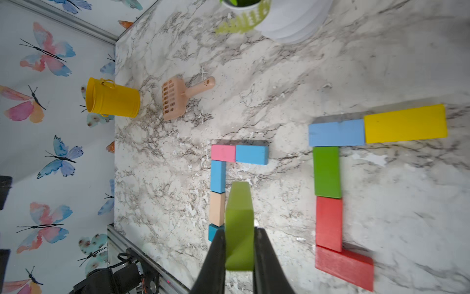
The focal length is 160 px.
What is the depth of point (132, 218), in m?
0.567
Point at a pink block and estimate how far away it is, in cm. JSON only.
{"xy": [222, 152], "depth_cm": 31.1}
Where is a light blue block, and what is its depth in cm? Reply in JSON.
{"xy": [217, 165], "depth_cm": 31.9}
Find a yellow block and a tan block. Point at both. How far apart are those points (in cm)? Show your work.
Yellow block: pixel (415, 124), depth ≈ 16.5 cm
Tan block: pixel (217, 198), depth ≈ 31.9 cm
Difference in the image plane ≈ 24.5 cm
Depth difference = 31.9 - 16.5 = 15.4 cm
Straight-line distance = √(difference in the image plane² + depth difference²) = √(24.5² + 15.4²) = 28.9 cm
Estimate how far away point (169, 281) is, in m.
0.434
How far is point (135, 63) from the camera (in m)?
0.557
